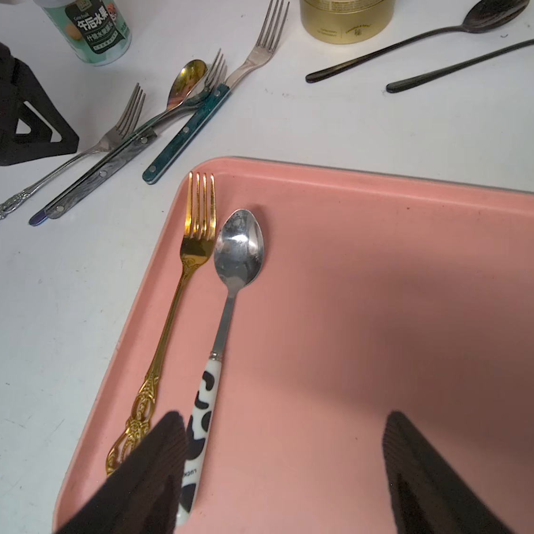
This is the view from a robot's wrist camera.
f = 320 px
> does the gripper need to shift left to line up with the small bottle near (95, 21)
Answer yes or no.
Yes.
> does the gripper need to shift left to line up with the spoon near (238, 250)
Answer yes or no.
Yes.
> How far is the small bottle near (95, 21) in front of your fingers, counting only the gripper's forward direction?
About 32 centimetres.
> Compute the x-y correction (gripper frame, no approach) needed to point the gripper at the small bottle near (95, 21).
Left 19 centimetres; up 14 centimetres.
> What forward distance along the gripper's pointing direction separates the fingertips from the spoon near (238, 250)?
About 14 centimetres.
